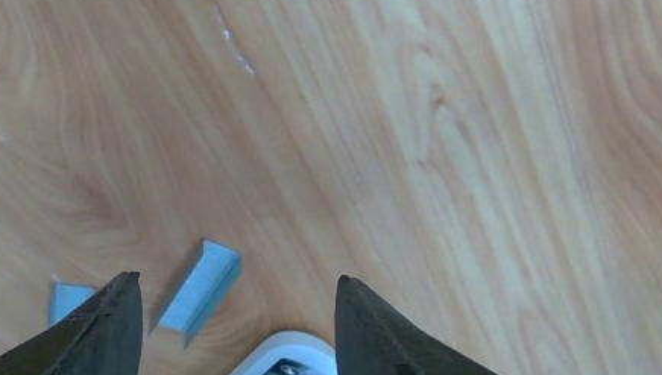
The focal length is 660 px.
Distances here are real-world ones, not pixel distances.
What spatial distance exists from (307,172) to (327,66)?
3.0 cm

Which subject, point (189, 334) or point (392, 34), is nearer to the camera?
point (392, 34)

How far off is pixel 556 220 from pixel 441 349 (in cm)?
10.7

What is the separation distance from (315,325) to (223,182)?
0.199 feet

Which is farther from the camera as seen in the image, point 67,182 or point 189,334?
point 189,334

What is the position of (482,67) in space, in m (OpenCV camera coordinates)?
(0.036, -0.029, 0.168)

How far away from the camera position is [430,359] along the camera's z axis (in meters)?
0.097

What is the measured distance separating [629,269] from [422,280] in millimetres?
64

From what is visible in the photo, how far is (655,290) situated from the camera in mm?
219

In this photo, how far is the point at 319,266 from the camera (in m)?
0.195

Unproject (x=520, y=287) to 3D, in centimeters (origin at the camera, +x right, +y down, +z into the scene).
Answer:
(5.8, 3.1, 21.1)

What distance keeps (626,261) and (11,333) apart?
190mm

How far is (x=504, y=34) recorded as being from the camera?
0.164 metres

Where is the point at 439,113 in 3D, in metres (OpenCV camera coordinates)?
(0.027, -0.019, 0.173)

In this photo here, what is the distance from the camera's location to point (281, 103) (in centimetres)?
16.5

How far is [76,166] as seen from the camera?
165mm

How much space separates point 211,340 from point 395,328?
0.360 ft

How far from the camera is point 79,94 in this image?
15.5 centimetres

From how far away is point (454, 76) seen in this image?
0.551 ft

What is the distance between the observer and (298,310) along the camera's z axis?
20.3 cm

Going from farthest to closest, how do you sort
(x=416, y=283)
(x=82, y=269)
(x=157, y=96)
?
(x=416, y=283), (x=82, y=269), (x=157, y=96)

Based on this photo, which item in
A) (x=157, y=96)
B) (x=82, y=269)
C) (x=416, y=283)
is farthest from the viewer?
(x=416, y=283)
